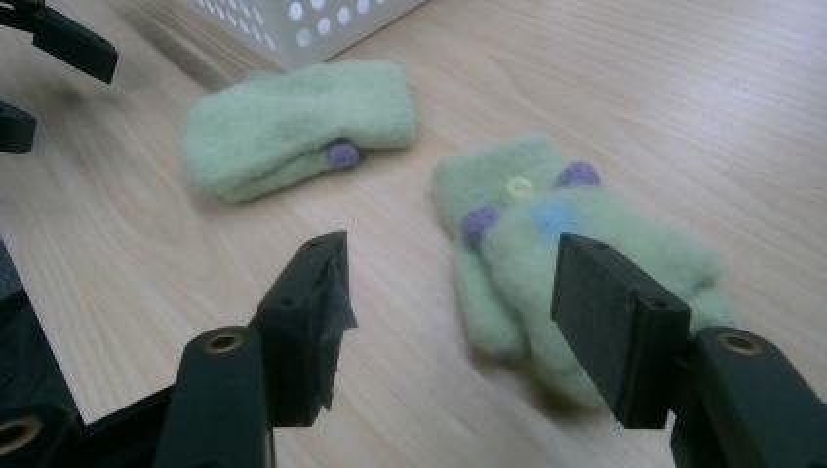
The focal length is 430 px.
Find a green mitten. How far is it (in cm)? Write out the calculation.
Position in the image: (285, 127)
Edge pixels: (183, 159), (404, 87)
Apparent span = √((404 − 183)² + (159 − 87)²) = 232 px
True span ≈ 11.1 cm
Depth = focal length × true span ÷ apparent span = 430 × 11.1 ÷ 232 = 20.6 cm
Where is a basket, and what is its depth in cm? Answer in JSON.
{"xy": [299, 32], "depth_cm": 23.8}
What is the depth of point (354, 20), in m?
0.26
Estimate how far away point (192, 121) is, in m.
0.20
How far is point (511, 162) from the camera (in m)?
0.18
